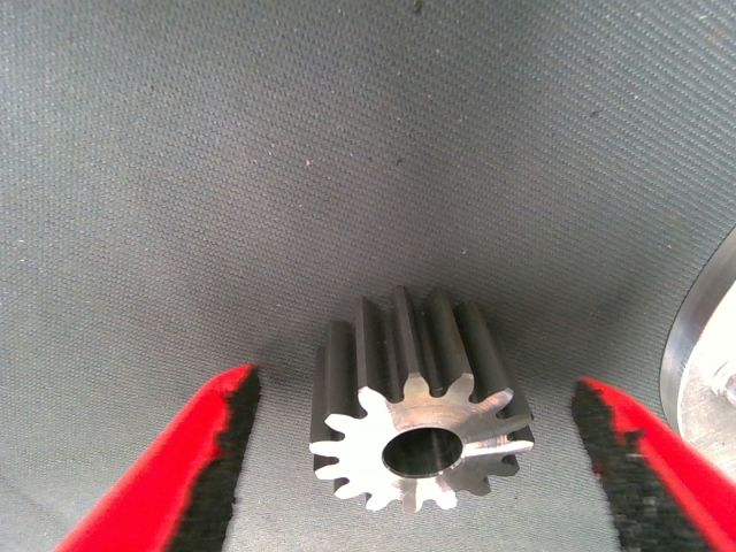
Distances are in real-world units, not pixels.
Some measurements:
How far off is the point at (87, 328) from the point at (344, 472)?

Approx. 0.060 m.

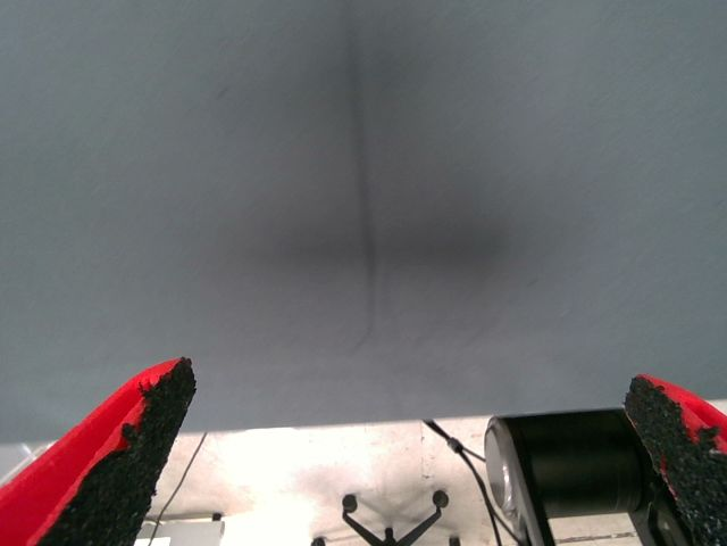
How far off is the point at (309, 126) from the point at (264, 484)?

Approx. 1.887 m.

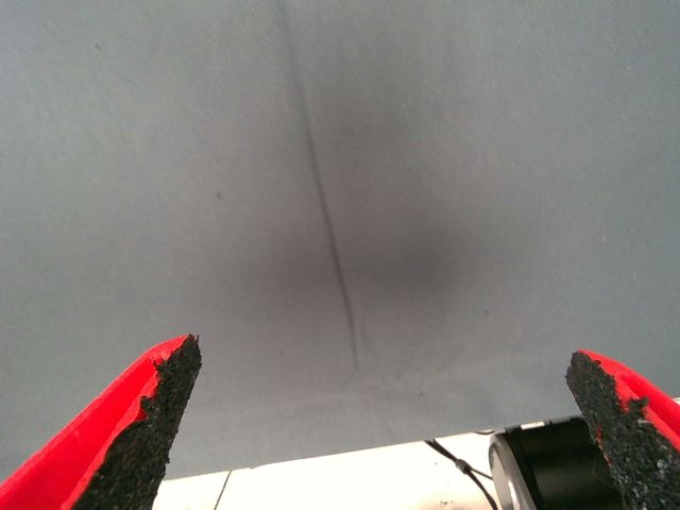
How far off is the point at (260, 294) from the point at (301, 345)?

Approx. 0.037 m.

